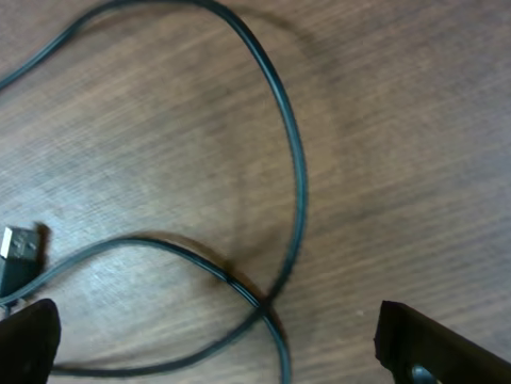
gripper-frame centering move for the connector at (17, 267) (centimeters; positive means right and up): [-9, -2]
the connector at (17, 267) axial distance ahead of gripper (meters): 0.05
